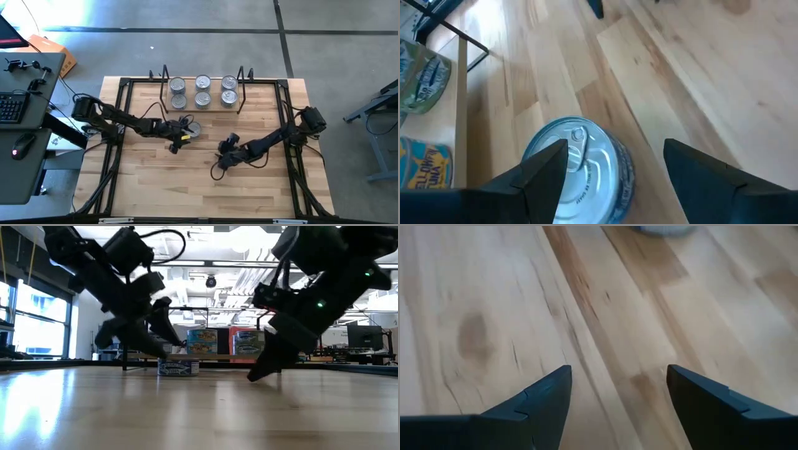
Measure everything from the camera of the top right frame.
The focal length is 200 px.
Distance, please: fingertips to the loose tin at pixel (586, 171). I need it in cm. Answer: Approx. 3.0cm
